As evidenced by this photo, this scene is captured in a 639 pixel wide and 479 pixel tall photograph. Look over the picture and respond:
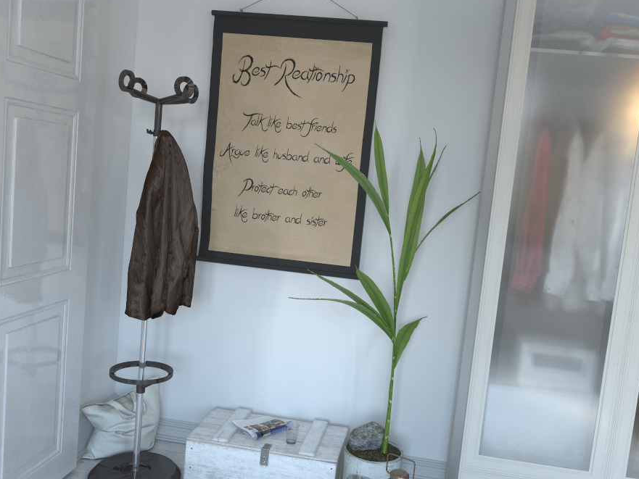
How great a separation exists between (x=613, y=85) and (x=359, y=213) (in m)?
2.75

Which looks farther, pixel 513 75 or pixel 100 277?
pixel 100 277

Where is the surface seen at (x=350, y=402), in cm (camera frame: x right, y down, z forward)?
(15, 76, 299)

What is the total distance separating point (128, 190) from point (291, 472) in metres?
1.50

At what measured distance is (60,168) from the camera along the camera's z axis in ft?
7.80

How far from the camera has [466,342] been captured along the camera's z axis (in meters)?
2.57

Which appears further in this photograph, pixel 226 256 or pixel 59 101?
pixel 226 256

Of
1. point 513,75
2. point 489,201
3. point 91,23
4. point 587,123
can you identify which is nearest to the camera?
point 513,75

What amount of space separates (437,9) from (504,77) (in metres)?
0.71

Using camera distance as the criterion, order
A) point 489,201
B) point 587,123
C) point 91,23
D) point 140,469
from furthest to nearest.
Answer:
point 587,123
point 140,469
point 91,23
point 489,201

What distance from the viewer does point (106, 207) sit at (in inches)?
115

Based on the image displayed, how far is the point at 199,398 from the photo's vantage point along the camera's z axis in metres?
3.12

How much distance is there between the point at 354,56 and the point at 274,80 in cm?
37

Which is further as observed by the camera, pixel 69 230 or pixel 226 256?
pixel 226 256

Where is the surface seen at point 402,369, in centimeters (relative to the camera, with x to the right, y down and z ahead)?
(38, 60, 293)

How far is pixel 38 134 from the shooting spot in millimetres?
2230

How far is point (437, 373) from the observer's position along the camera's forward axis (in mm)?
2902

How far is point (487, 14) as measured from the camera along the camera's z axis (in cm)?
273

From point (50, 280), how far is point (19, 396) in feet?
1.38

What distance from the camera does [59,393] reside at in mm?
2546

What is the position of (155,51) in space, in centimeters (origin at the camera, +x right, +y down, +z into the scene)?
(-76, -87, 300)

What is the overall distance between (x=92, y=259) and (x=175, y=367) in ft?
2.20

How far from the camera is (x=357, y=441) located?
8.50 ft
